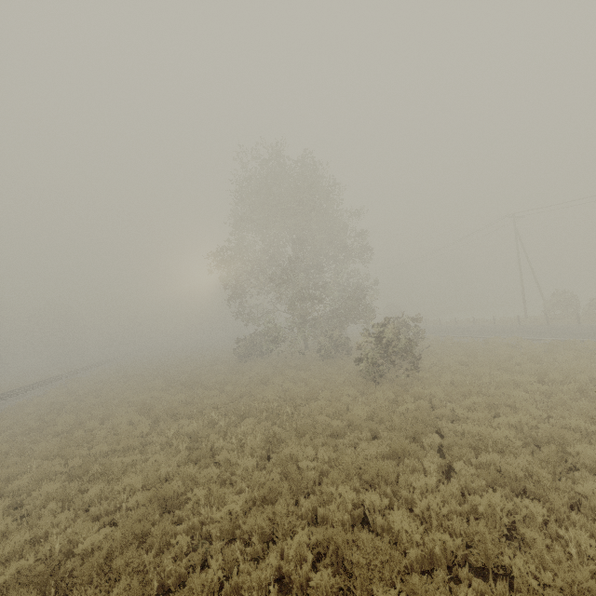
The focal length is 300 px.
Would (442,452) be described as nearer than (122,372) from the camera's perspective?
Yes

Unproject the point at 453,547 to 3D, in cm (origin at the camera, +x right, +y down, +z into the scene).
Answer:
(264, 424, 507)

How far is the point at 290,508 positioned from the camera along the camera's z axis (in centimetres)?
600

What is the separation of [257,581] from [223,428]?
6.08m

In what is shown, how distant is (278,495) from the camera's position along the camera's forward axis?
6750 millimetres

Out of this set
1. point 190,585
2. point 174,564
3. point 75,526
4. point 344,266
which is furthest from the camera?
point 344,266

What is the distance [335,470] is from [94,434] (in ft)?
35.2

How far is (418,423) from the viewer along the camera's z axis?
9078mm

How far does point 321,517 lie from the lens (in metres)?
6.03

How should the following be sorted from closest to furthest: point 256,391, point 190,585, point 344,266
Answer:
1. point 190,585
2. point 256,391
3. point 344,266

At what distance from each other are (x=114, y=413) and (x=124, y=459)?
780 centimetres

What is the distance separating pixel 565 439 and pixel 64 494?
497 inches

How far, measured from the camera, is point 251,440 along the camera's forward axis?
29.6 ft

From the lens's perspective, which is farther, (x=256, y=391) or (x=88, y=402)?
(x=88, y=402)

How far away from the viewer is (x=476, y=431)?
8211 mm

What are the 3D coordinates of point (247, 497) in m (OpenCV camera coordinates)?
(-1.18, 4.64, 6.93)

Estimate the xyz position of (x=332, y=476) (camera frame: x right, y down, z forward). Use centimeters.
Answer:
(79, 402, 672)

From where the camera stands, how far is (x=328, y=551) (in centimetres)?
512

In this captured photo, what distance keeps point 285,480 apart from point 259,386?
10.5m

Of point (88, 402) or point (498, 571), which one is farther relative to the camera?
point (88, 402)
